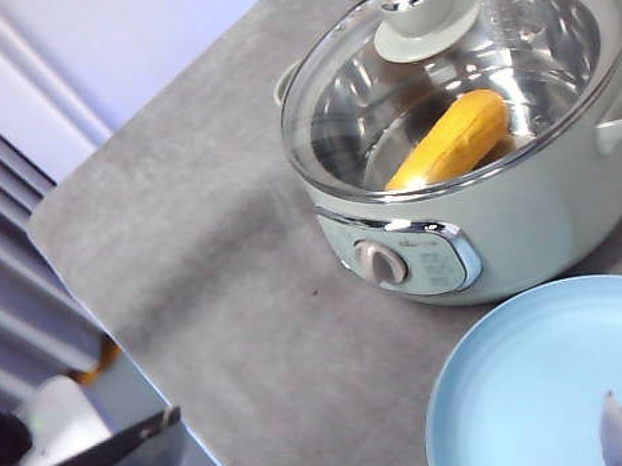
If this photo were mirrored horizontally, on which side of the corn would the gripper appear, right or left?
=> Right.
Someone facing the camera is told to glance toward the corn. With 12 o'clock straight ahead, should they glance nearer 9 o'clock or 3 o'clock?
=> 9 o'clock.
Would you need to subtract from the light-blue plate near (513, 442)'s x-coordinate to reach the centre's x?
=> Yes.
